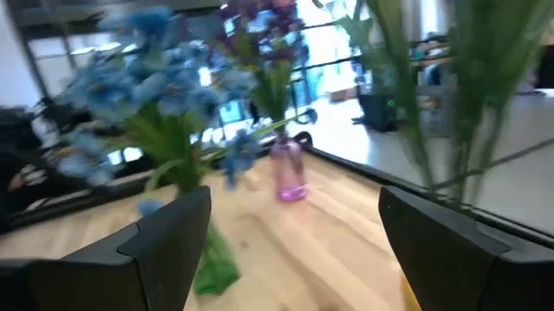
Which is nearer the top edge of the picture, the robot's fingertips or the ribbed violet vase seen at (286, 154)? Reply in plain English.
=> The ribbed violet vase seen at (286, 154) is closer to the top edge than the robot's fingertips.
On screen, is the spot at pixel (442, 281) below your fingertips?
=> Yes.
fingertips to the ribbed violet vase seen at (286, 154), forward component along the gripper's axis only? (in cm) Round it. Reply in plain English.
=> Depth-wise, along the approach, the ribbed violet vase seen at (286, 154) lies in front of the fingers by 38 cm.
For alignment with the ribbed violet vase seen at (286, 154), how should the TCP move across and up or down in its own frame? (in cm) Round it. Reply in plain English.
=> Aligning the claw with the ribbed violet vase seen at (286, 154) in the end effector's frame takes 1 cm right and 13 cm down.
